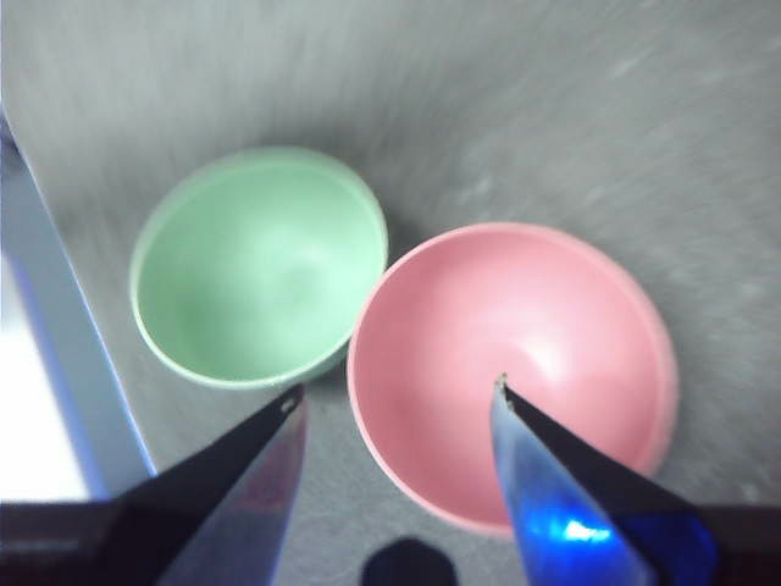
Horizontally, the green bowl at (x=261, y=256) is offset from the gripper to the left.
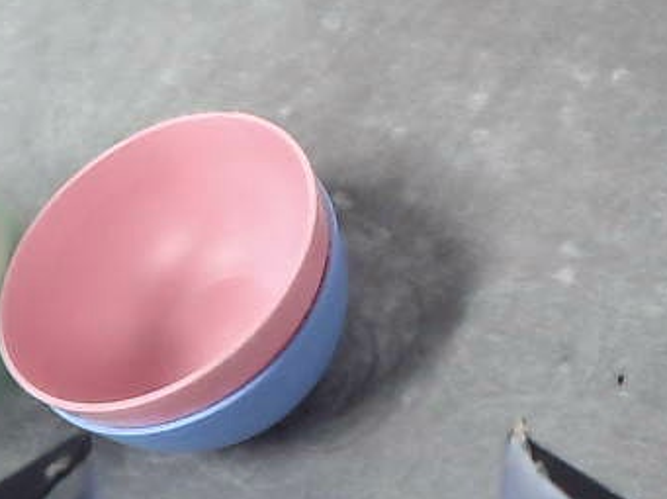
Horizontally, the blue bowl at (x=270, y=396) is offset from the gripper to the left.
